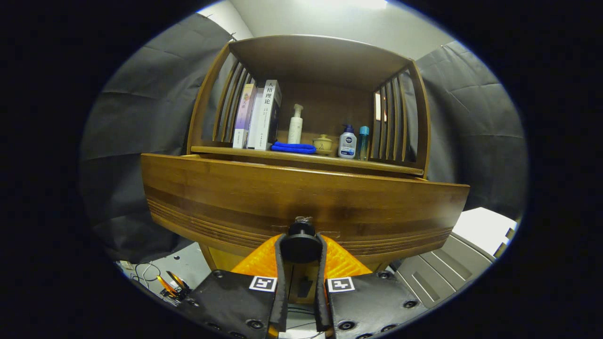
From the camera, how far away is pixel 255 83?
0.533 metres

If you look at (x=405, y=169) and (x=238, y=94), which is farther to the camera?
(x=238, y=94)

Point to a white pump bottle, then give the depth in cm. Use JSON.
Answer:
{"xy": [295, 125], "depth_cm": 49.6}

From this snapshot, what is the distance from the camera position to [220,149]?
0.916ft

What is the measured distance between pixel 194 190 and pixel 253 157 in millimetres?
146

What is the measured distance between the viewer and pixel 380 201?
0.553ft

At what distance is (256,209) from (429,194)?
0.237 m

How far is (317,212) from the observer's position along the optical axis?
17.1 centimetres

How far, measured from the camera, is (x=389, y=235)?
17.8cm

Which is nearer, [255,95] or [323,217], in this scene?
[323,217]

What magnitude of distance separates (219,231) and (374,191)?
208 millimetres

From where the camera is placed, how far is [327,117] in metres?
0.593

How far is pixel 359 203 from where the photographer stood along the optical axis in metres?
0.169

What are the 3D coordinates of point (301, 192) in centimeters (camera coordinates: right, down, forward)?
(-0.4, 2.1, 16.6)

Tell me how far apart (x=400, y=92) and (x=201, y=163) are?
54.3cm

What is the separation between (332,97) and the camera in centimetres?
57.5

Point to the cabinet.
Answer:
[221, 256]

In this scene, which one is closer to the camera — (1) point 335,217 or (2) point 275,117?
(1) point 335,217

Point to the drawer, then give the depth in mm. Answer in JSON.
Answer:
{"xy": [235, 197], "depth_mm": 168}

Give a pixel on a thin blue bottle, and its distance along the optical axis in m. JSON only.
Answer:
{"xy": [363, 142], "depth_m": 0.522}

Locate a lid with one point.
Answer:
[322,137]

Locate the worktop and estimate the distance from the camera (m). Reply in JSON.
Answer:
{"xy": [226, 150], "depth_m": 0.275}

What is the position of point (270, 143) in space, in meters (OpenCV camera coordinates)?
(-0.112, -0.119, 0.485)
